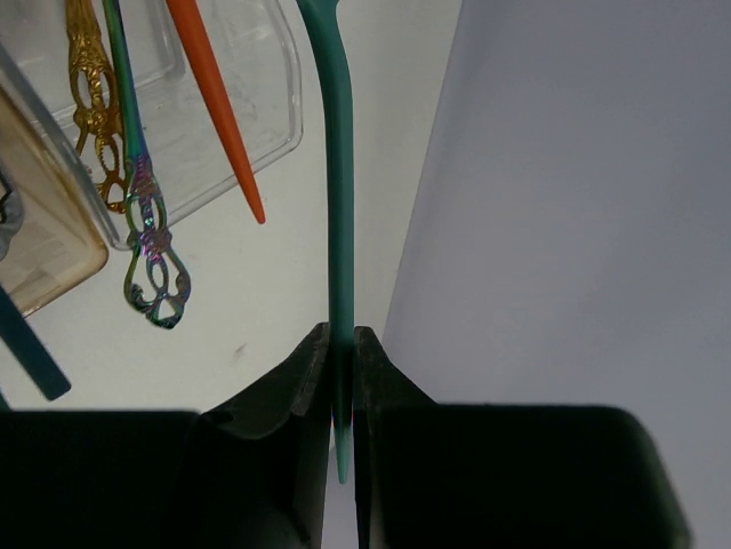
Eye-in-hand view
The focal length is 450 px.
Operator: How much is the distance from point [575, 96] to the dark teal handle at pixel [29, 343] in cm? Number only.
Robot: 39.6
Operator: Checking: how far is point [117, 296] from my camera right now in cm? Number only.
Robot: 22.7
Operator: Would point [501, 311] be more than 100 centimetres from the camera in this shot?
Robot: No.
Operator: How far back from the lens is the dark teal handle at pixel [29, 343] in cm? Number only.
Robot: 11.4
